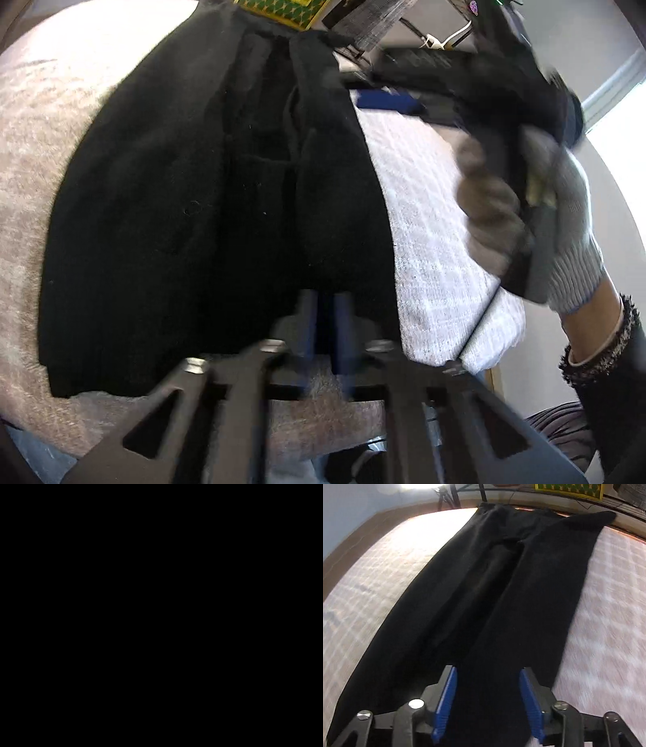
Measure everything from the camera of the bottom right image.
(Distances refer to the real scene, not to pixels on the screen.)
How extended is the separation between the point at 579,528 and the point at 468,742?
0.360 meters

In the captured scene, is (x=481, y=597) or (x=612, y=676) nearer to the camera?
(x=612, y=676)

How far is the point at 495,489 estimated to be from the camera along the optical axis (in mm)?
824

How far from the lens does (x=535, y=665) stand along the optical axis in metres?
0.161

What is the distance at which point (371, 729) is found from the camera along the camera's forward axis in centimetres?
5.7

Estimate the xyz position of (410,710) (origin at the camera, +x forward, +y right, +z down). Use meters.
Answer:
(0.068, -0.034, 0.042)

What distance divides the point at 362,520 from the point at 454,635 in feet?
9.218

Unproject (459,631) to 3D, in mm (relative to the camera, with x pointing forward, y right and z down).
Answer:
(205, -28, 18)

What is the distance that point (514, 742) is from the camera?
0.126 metres

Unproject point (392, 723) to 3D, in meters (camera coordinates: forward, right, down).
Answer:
(0.066, -0.043, 0.050)

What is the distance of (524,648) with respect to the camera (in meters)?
0.171

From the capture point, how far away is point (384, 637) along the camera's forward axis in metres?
0.207

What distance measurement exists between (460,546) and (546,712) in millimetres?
296

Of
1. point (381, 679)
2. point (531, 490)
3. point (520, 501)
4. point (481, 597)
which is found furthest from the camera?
point (520, 501)

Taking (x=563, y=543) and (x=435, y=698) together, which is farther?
(x=563, y=543)

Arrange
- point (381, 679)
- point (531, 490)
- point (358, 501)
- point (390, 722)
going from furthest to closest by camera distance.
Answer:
point (358, 501)
point (531, 490)
point (381, 679)
point (390, 722)

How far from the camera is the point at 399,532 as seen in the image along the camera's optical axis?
0.490m

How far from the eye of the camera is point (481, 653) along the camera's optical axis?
0.176m

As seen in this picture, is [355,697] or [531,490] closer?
[355,697]

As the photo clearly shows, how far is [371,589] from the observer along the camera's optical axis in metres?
0.337

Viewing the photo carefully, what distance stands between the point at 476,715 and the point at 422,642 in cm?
10.5

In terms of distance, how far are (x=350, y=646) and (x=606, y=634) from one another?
1.270 feet

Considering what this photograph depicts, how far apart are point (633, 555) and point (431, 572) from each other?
0.359 metres
